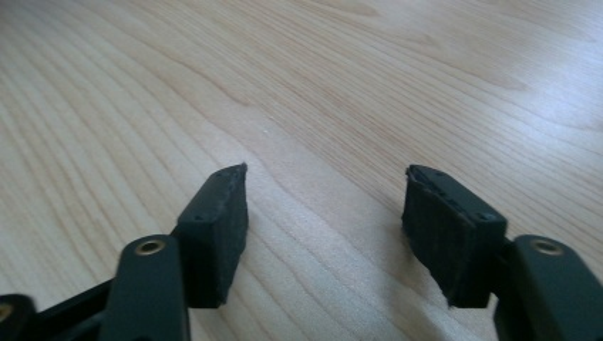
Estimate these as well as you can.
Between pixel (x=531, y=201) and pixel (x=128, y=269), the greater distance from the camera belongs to pixel (x=531, y=201).
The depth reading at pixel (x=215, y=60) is 15.3 centimetres.
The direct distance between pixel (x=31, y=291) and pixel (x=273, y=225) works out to 8.0 centimetres.
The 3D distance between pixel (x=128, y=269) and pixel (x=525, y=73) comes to 17.9 centimetres.
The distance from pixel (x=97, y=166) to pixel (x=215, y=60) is 7.3 centimetres.
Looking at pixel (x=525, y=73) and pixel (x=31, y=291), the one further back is pixel (x=525, y=73).
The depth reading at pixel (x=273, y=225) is 10.9 centimetres.
